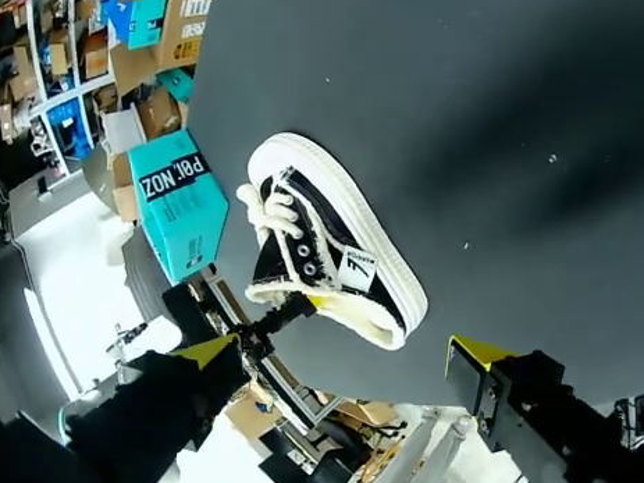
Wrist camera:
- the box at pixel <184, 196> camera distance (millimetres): 515
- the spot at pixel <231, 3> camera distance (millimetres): 289
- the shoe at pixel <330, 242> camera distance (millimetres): 272
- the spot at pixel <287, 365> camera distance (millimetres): 810
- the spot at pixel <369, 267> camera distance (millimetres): 271
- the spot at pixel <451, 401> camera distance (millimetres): 336
